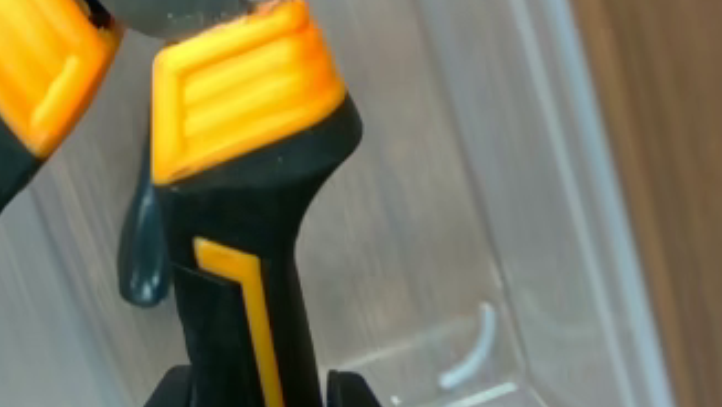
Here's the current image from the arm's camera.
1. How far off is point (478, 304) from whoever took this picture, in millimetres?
297
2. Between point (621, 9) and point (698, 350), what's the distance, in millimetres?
142
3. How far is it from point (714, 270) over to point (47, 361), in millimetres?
268
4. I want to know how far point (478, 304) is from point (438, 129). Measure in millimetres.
72
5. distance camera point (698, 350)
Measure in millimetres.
315
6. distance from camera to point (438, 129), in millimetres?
278
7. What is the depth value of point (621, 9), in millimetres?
277
